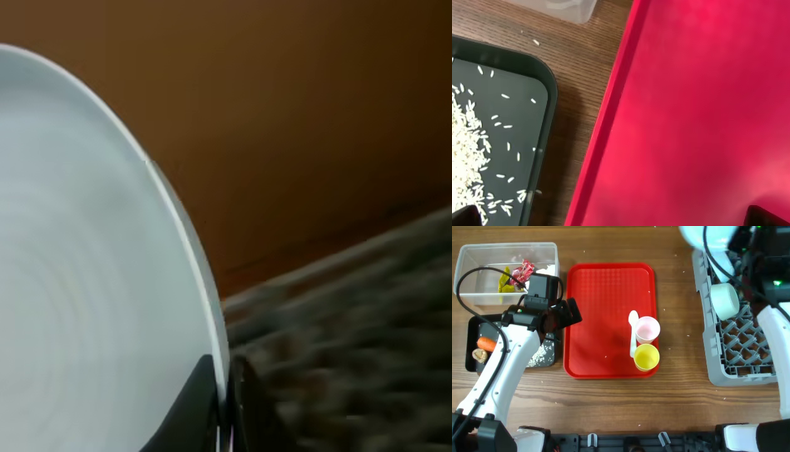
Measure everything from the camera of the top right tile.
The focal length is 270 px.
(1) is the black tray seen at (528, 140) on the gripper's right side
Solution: No.
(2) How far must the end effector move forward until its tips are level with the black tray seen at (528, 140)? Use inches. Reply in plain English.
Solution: Ignoring sideways offset, the black tray seen at (528, 140) is ahead of the fingertips along the gripper's axis by 4.6 in.
